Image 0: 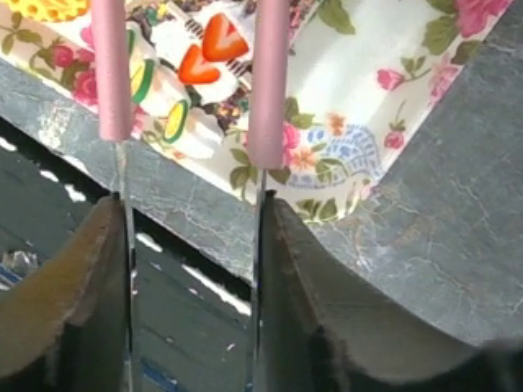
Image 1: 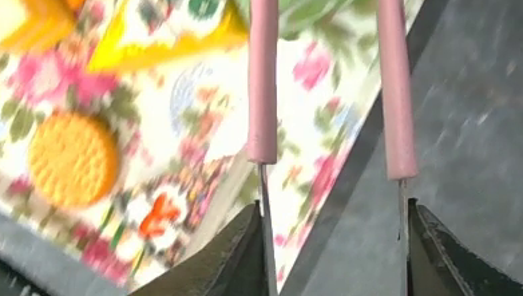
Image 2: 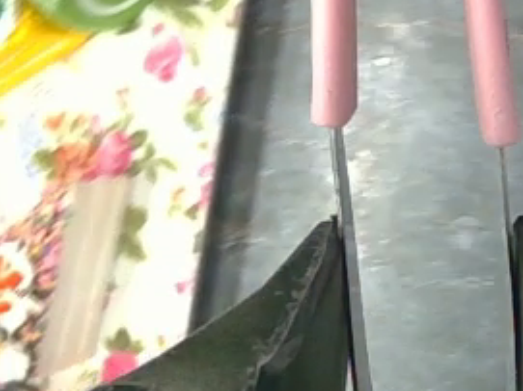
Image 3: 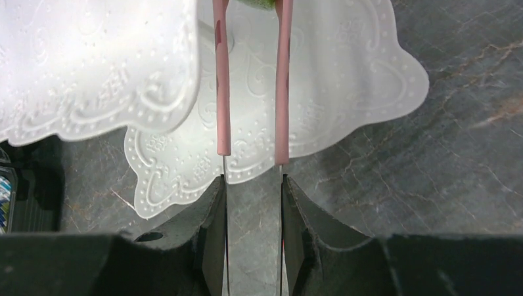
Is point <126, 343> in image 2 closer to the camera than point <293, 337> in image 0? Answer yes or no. no
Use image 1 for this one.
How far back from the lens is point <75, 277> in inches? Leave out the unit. 12.6
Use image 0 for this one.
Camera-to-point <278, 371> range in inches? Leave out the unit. 3.8
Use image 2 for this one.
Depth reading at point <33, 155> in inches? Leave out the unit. 12.9
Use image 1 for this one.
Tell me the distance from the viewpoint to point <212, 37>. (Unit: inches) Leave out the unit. 9.7
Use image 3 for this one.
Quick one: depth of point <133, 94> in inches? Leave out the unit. 3.7
